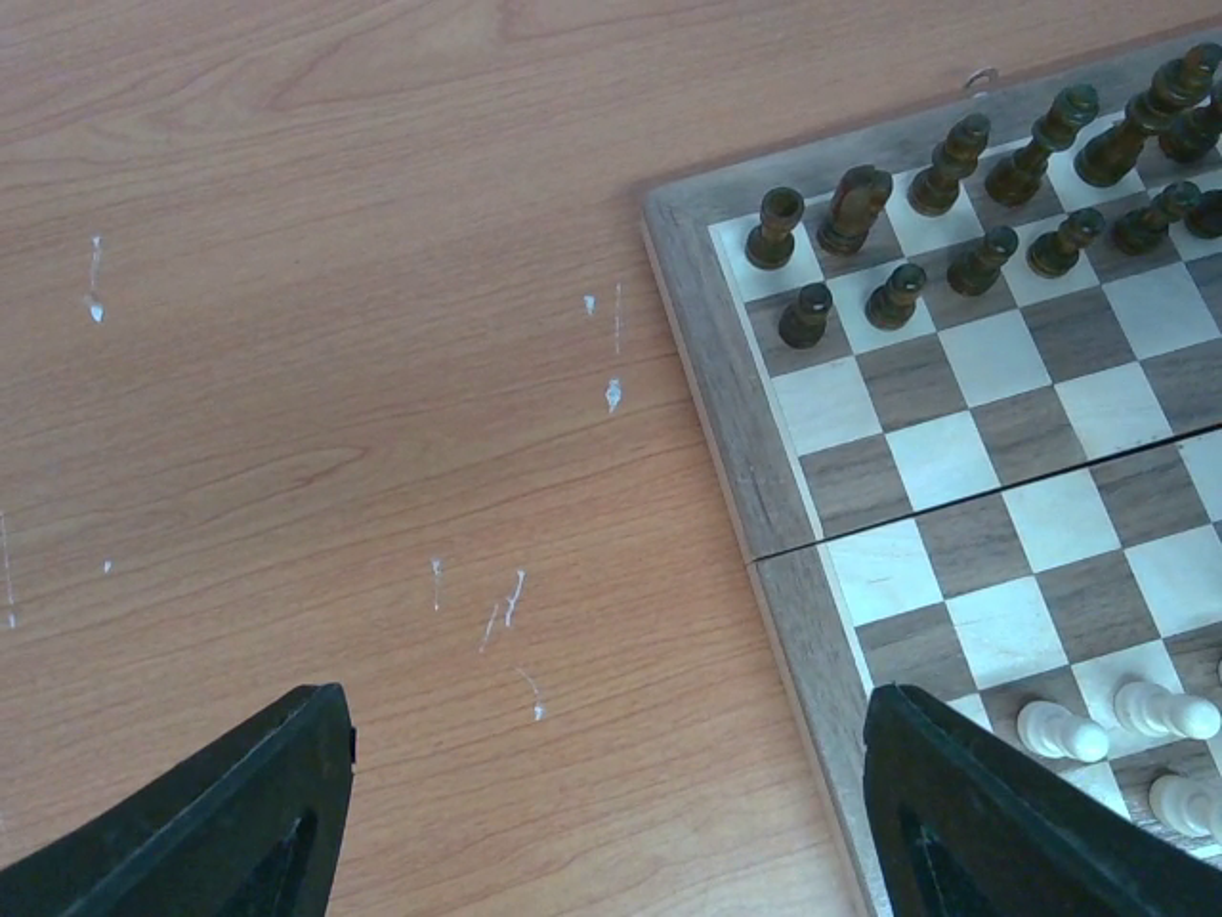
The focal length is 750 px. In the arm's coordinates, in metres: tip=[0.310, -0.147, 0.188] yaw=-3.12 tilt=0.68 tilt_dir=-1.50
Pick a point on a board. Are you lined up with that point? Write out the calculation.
Board: at (974, 495)
Where the gripper would land if lowered vertically: (630, 677)
Offset right in the picture ≈ 0.116 m
Offset up in the picture ≈ 0.060 m
Picture right, in the arm's axes = (cos(yaw), sin(yaw)) = (cos(-3.12), sin(-3.12)) = (-1.000, -0.022)
Picture up, in the arm's axes = (-sin(yaw), cos(yaw)) = (0.022, -1.000)
Move = offset right · picture right + offset up · picture up = 0.116 · (-1.000, -0.022) + 0.060 · (0.022, -1.000) = (-0.115, -0.063) m
Target = tip + move = (0.310, -0.147) + (-0.115, -0.063) = (0.195, -0.210) m
Distance to move = √((-0.115)² + (-0.063)²) = 0.131 m
Lined up (within 0.02 m)? 0.131 ≥ 0.02, so no
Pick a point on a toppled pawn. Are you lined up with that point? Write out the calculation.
Toppled pawn: at (1054, 253)
Where the gripper would land if lowered vertically: (630, 677)
Offset right in the picture ≈ 0.147 m
Offset up in the picture ≈ 0.141 m
Picture right, in the arm's axes = (cos(yaw), sin(yaw)) = (cos(-3.12), sin(-3.12)) = (-1.000, -0.022)
Picture up, in the arm's axes = (-sin(yaw), cos(yaw)) = (0.022, -1.000)
Move = offset right · picture right + offset up · picture up = 0.147 · (-1.000, -0.022) + 0.141 · (0.022, -1.000) = (-0.144, -0.144) m
Target = tip + move = (0.310, -0.147) + (-0.144, -0.144) = (0.166, -0.291) m
Distance to move = √((-0.144)² + (-0.144)²) = 0.204 m
Lined up (within 0.02 m)? 0.204 ≥ 0.02, so no
